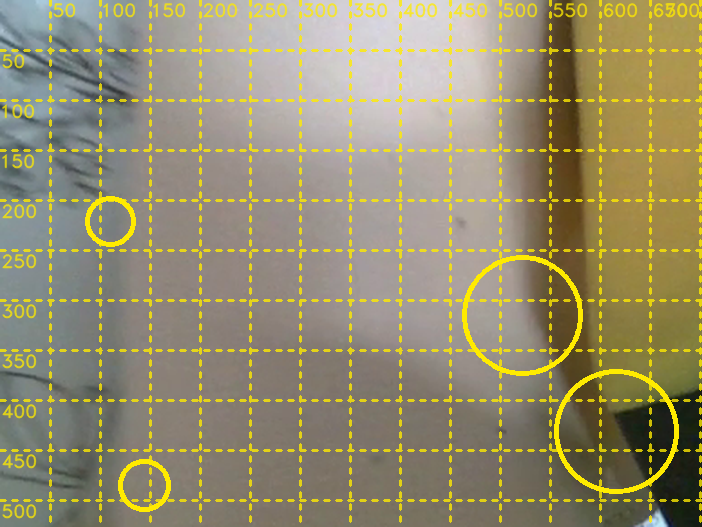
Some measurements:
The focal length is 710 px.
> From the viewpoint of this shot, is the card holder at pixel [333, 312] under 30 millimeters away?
No
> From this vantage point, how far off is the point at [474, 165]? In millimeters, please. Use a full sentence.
Looking through the camera, the point at [474, 165] is about 72 millimeters away.
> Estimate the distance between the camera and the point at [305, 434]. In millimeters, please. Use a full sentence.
The distance between the lens and the point at [305, 434] is 66 millimeters.
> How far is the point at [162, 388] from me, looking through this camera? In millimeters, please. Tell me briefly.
The point at [162, 388] sits 67 millimeters from the camera.
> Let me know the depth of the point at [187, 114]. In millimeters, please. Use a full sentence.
The range from the camera to the point at [187, 114] is 66 millimeters.
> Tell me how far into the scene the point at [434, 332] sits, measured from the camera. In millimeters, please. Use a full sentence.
Along the camera's viewing axis, the point at [434, 332] is 70 millimeters out.
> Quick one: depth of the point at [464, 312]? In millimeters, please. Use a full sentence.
Looking through the camera, the point at [464, 312] is about 71 millimeters away.
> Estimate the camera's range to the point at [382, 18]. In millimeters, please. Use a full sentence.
The distance from the camera to the point at [382, 18] is 69 millimeters.
